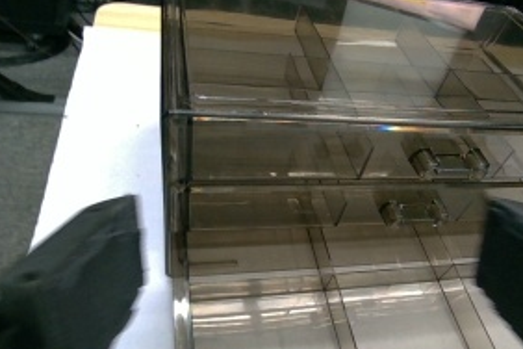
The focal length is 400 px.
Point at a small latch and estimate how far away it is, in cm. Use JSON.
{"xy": [446, 166], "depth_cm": 17.0}
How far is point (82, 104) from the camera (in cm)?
27.7
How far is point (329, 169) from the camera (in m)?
0.169
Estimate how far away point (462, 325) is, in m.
0.224
